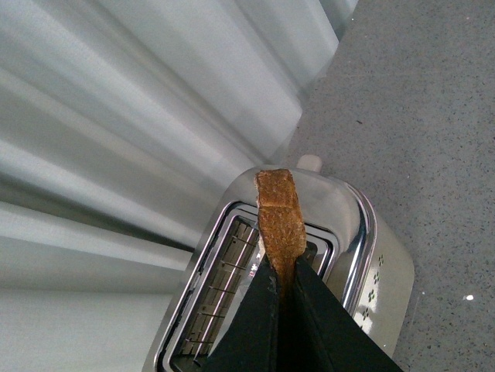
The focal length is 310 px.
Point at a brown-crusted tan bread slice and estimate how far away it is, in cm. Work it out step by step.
Pixel: (280, 217)
Endpoints: (261, 237), (305, 227)
Size in pixels = sqrt((305 - 261)**2 + (237 - 227)**2) = 45 px
True size ~ 1.4 cm
Depth = focal length * true size / size in pixels = 310 * 1.4 / 45 = 9.6 cm
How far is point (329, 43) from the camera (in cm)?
53.2
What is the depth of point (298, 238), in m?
0.094
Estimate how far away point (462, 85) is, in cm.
39.0
